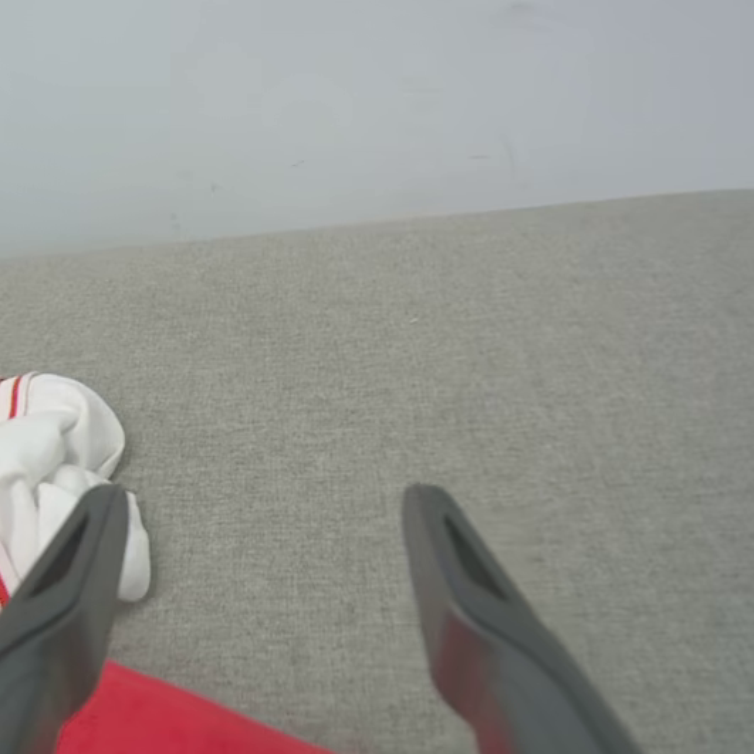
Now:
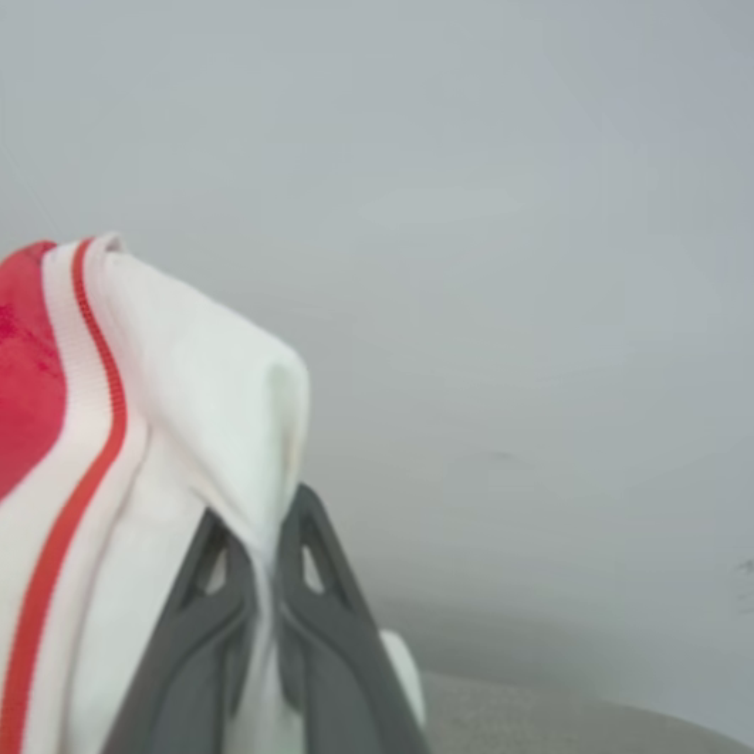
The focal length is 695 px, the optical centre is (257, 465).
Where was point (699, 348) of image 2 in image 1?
out of view
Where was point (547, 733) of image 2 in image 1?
[624, 199]
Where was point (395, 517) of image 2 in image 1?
[448, 122]
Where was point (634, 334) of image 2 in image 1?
out of view
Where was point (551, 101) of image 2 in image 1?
out of view
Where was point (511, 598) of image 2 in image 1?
[581, 192]
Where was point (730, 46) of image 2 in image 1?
out of view
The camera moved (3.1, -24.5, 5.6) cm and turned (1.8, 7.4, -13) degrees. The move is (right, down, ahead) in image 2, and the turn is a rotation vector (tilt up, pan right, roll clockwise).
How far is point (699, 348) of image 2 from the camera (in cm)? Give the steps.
Match in image 1: out of view, so can't triangulate
Estimated depth ~ 38.0 cm
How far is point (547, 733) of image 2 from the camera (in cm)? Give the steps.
Match in image 1: (624, 199)
Lens distortion: small
Without the rotation = (624, 199) rotated by (-1.8, -7.4, 13) degrees = (557, 312)
Shift in y = 312 - 733 = -421 px
Pixels from centre = 312 - 465 = -153 px
Depth = (focal length * move down - pixels from centre * move ahead) / shift = (695 * (-24.5) - (-153) * 5.6) / (-421) = (-17027.5 - (-856.8)) / (-421) = -16170.7 / (-421) = 38.4 cm
